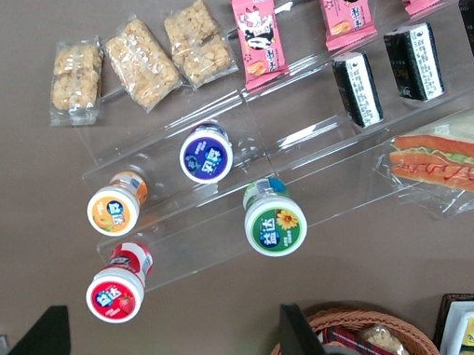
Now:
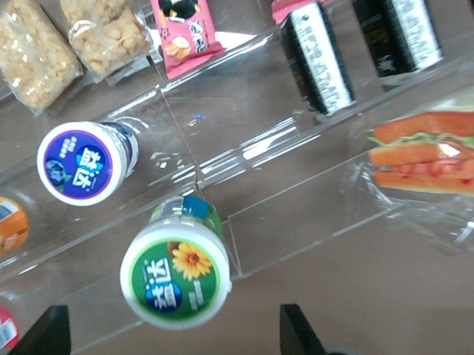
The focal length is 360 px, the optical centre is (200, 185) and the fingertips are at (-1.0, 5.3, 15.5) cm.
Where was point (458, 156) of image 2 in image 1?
[442, 163]
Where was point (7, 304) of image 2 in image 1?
[145, 243]
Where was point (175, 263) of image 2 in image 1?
[278, 221]
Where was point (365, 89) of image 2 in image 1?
[390, 103]
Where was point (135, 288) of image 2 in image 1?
[254, 233]
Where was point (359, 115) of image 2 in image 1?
[385, 129]
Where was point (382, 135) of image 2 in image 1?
[399, 144]
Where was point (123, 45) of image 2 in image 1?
[216, 64]
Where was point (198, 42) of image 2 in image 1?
[271, 64]
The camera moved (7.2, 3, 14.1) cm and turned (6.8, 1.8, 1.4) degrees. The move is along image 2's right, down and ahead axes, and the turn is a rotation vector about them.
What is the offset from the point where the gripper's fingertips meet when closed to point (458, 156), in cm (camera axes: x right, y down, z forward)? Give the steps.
In image 1: (442, 163)
Lens distortion: small
Without the rotation = (442, 163) rotated by (-6.8, -1.8, -1.4) degrees = (426, 200)
Shift in y = 200 − 156 = 44 px
Pixels from centre = 200 − 185 = 15 px
Depth = (focal length × move down − pixels from centre × move ahead) / shift = (360 × 3 − 15 × 14.1) / 44 = (1080 − 211.5) / 44 = 868.5 / 44 = 19.7 cm
Right of the camera ≈ 14.3 cm
Down from the camera ≈ -1.6 cm
Offset = (right, down, depth) − fingertips = (14.3, -1.6, 19.7) − (-1.0, 5.3, 15.5) = (15.3, -6.9, 4.2) cm
Is that point where the fingertips would close? no
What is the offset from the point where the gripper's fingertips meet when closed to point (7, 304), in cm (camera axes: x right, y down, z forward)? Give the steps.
In image 1: (145, 243)
Lens distortion: small
Without the rotation = (145, 243) rotated by (-6.8, -1.8, -1.4) degrees = (134, 290)
Shift in x = 134 − 7 = 127 px
Pixels from centre = 134 − 200 = -66 px
Depth = (focal length × move right − pixels from centre × move ahead) / shift = (360 × 7.2 − (-66) × 14.1) / 127 = (2592 − (-930.6)) / 127 = 3522.6 / 127 = 27.7 cm
Right of the camera ≈ -15.0 cm
Down from the camera ≈ 9.3 cm
Offset = (right, down, depth) − fingertips = (-15.0, 9.3, 27.7) − (-1.0, 5.3, 15.5) = (-14.0, 4.0, 12.2) cm
Is that point where the fingertips would close? no
